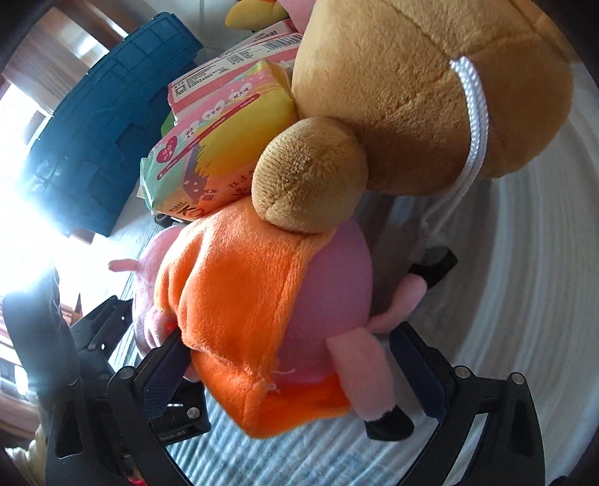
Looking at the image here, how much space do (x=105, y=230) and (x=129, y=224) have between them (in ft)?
0.526

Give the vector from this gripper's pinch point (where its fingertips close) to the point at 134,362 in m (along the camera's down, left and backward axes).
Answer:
(0.088, 0.188, -0.069)

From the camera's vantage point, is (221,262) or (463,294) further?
(463,294)

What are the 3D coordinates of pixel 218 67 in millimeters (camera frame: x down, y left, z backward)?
(-119, 49, -104)

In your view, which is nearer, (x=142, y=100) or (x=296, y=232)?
(x=296, y=232)

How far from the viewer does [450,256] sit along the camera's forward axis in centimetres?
10.5

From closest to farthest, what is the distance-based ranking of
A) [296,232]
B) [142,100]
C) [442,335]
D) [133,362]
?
[296,232] → [442,335] → [133,362] → [142,100]

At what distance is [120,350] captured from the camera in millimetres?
223

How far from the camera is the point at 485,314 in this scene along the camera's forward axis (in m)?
0.086

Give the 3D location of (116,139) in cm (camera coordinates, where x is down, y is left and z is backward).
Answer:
(-24.7, 38.3, -33.4)

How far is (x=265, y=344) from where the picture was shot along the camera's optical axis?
0.217ft

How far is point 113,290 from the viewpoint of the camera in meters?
0.290

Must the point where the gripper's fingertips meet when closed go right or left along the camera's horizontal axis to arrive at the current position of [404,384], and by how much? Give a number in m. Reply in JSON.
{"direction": "right", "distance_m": 0.056}

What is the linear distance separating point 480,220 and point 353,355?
11.0 cm

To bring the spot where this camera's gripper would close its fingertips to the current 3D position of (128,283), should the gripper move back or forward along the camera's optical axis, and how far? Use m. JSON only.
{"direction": "forward", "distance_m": 0.137}

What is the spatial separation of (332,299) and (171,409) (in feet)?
0.396

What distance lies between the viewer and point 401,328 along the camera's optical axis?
0.093 meters

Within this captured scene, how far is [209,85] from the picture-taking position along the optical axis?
9.9 cm

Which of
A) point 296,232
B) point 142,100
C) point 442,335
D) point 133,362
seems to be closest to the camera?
point 296,232

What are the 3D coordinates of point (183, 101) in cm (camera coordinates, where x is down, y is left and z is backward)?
(-8.9, 6.5, -10.0)

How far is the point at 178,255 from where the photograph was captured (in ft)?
0.287

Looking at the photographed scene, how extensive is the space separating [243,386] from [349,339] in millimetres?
41

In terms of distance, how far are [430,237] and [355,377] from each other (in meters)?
0.088

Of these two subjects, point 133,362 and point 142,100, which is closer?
point 133,362

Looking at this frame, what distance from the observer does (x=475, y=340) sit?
0.276 ft

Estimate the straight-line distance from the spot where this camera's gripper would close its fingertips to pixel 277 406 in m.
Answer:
0.059
